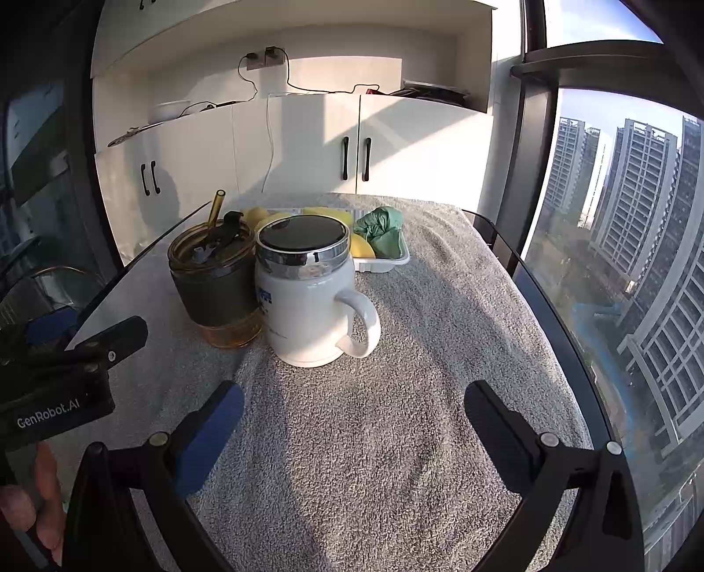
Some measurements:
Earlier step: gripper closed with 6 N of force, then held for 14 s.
Check if the spot at <168, 199> is closer to camera than the white tray at pixel <387, 263>. Reply YES or NO. -> NO
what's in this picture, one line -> A gripper faces a towel-covered table with drinkware and a tray on it, next to a window overlooking high-rise buildings.
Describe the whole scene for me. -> A table covered with a grey towel holds a white mug with a shiny lid, a dark-wrapped cup with items sticking out, and a white tray with yellow items and a crumpled green item. White cabinets with black handles are behind it, and tall buildings show through the window on the right. Two gripper fingers with blue pads reach in from the bottom.
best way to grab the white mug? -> By the handle, keeping it upright.
Estimate depth: the spot at <261, 292>. -> 20.5 cm
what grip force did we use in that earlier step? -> The grip force was 6 N.
Guess how far the spot at <358, 445> is from the lens. -> 19.0 cm
